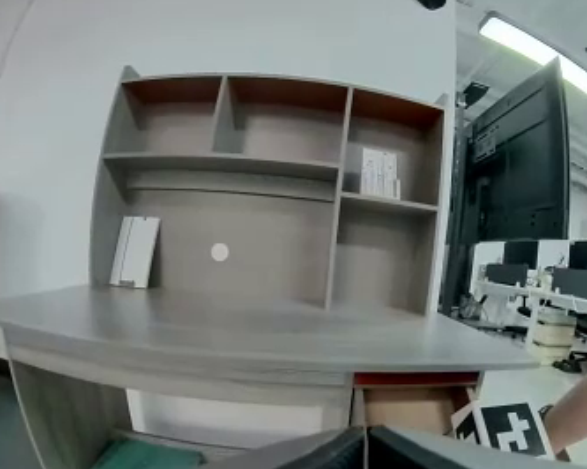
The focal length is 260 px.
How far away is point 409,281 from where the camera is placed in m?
0.712

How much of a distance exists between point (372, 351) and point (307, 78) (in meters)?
0.648

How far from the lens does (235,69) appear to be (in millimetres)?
802

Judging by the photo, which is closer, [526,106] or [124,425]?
[124,425]

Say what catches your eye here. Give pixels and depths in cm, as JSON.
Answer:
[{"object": "green book", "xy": [145, 462], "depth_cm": 50.1}, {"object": "desk", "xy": [217, 342], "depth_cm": 33.1}]

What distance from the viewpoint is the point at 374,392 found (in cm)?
35.3

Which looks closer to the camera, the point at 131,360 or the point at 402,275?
the point at 131,360

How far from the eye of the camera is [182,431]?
2.116ft

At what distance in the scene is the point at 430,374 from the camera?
0.309 metres

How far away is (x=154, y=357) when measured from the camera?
0.297 m

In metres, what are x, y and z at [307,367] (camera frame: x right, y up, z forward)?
(0.011, -0.152, 0.282)

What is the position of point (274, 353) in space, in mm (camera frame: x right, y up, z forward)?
(-28, -141, 302)

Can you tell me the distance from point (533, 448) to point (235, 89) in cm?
89.5

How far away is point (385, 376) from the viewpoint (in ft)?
1.019

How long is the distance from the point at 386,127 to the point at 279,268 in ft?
1.712

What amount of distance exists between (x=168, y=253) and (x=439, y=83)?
0.984 metres

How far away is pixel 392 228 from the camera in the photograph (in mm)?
736

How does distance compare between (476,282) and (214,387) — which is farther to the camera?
(476,282)
